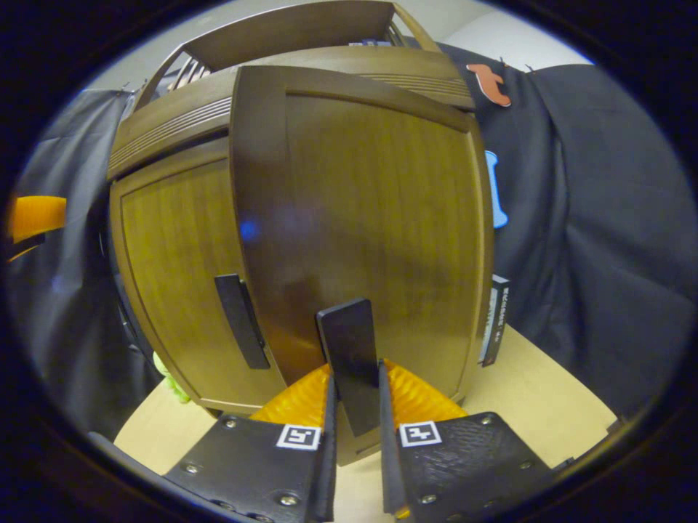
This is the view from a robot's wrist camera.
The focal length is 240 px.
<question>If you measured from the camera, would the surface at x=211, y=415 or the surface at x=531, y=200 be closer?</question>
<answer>the surface at x=211, y=415</answer>
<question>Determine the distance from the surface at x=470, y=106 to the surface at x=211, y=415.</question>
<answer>around 81.7 centimetres</answer>
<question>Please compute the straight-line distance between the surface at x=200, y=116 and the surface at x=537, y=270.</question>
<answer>around 118.4 centimetres</answer>
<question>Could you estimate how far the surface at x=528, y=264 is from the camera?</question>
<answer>around 76.3 centimetres</answer>
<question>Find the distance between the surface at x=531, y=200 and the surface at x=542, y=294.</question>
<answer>around 50.1 centimetres</answer>
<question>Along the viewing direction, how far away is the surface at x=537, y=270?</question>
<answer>around 77.1 centimetres</answer>
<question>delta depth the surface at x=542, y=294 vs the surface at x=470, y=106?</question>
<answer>around 59.2 centimetres</answer>
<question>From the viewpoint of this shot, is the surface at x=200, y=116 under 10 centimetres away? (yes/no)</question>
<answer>no</answer>
